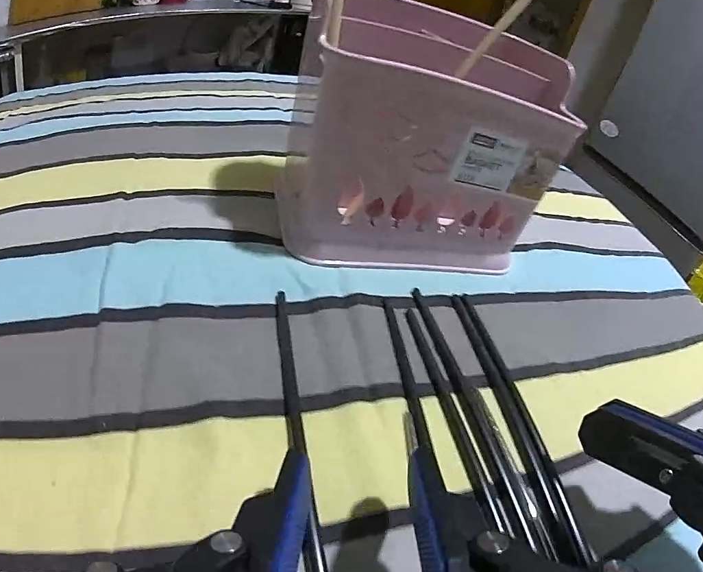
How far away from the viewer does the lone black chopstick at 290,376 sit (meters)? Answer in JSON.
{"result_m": 0.164}
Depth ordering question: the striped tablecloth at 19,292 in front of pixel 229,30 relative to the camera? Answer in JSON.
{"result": true}
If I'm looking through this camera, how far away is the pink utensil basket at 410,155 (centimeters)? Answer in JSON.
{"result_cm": 19.1}
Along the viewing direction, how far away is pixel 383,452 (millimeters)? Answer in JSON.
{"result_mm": 148}
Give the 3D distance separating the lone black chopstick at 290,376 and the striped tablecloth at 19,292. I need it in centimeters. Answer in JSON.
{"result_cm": 14.1}
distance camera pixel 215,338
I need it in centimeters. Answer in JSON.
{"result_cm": 16.9}
